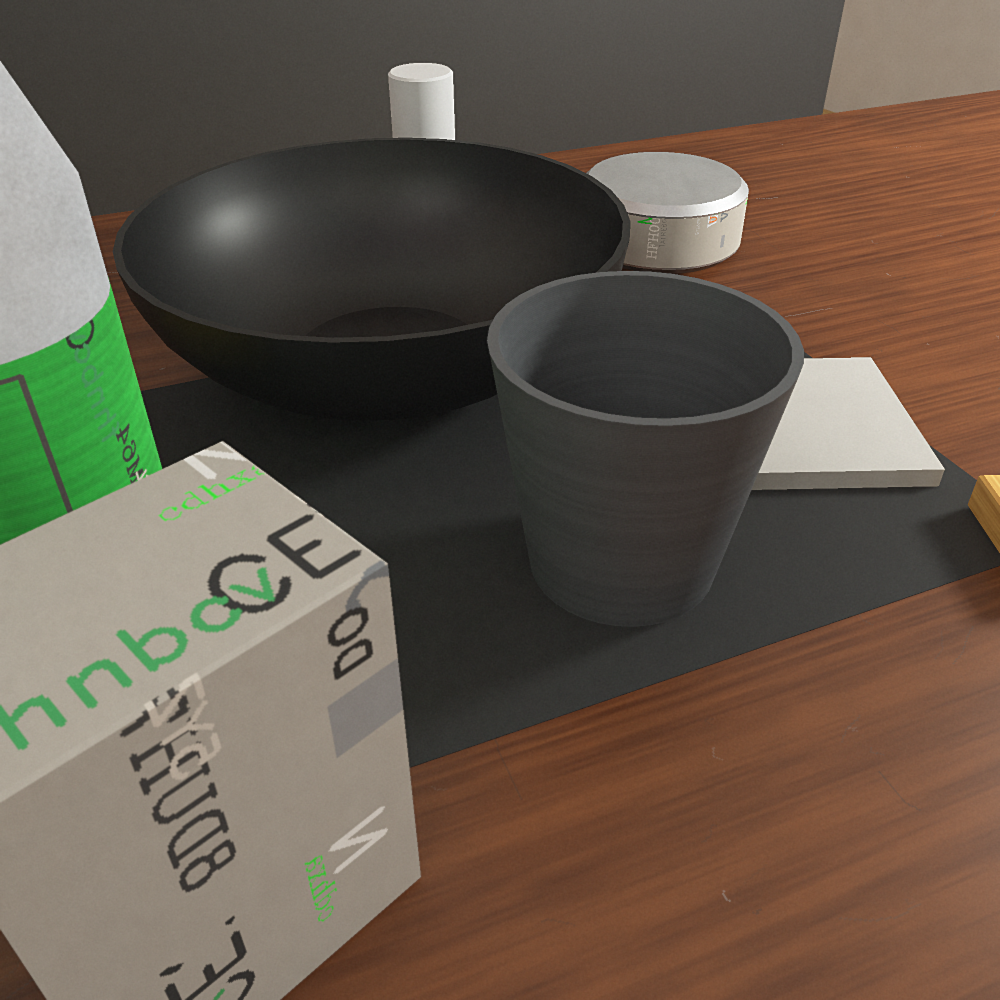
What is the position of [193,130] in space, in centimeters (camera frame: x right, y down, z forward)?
(-24.2, -29.2, 75.1)

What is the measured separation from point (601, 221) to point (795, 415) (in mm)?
116

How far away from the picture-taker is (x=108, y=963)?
0.505 ft

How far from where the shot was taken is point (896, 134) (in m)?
0.643

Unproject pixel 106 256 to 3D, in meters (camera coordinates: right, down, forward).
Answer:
(-0.205, -0.127, 0.495)

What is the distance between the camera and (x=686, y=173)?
1.599 feet

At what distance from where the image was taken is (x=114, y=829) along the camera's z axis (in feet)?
0.464

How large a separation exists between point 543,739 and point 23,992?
0.130m

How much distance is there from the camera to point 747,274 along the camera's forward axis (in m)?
0.474

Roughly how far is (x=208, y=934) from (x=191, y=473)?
3.29 inches

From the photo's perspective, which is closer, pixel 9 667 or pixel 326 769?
pixel 9 667

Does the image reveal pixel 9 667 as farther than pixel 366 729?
No

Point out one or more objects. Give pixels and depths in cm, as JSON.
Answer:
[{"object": "cup", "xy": [627, 480], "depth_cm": 23.9}]

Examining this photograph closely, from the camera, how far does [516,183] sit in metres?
0.439

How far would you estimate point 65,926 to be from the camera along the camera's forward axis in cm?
14.3

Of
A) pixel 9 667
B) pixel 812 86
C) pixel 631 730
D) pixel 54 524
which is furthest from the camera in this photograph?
pixel 812 86

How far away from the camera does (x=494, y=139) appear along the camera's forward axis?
848mm

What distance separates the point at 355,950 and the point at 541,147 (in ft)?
2.579
